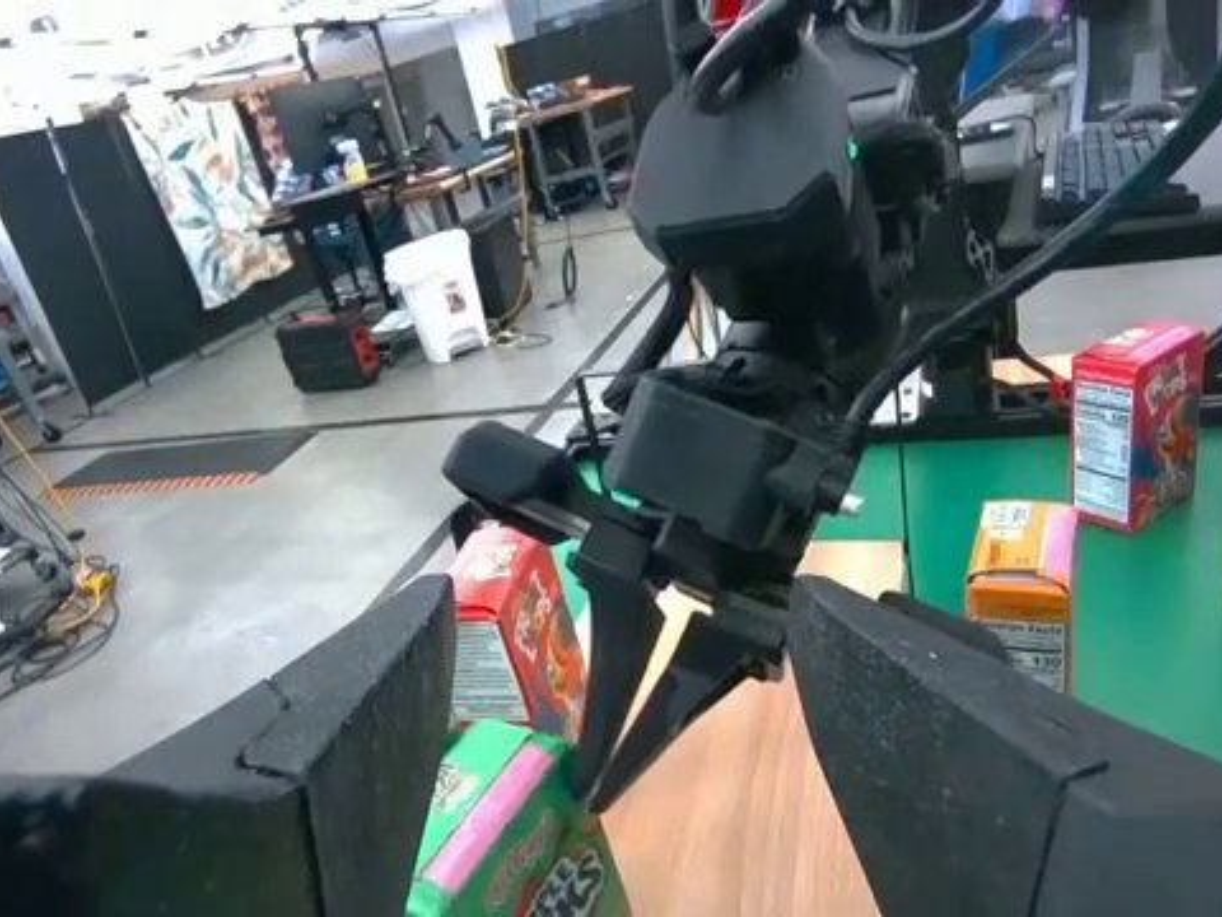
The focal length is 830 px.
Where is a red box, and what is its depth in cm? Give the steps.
Location: (1139, 373)
Edge pixels: (1134, 528), (1139, 325)
Size in pixels = sqrt((1139 - 1134)**2 + (528 - 325)**2) = 203 px
Real size ~ 13.4 cm
Distance = focal length * real size / size in pixels = 830 * 13.4 / 203 = 54.8 cm
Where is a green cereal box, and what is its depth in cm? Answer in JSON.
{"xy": [518, 862], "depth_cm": 24.9}
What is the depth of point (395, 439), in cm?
365.4
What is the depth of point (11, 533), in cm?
334.3
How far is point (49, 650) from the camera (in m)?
2.688
